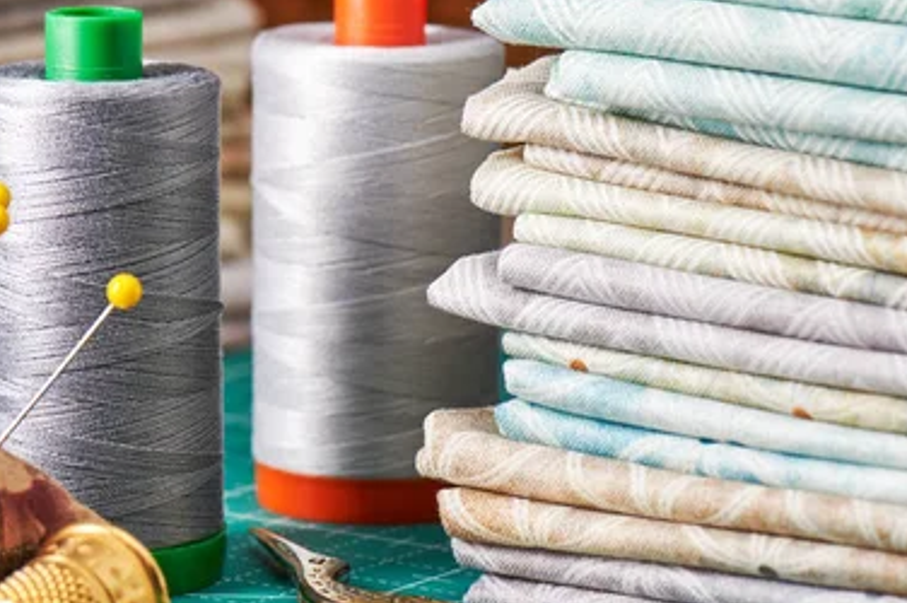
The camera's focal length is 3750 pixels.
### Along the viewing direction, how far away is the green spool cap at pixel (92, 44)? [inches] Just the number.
18.9

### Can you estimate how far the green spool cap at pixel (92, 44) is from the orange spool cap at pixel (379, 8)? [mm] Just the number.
51

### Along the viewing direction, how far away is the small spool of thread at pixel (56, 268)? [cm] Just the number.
47.6

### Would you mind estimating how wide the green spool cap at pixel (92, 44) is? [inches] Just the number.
0.5

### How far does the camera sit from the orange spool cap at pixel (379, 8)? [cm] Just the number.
51.2

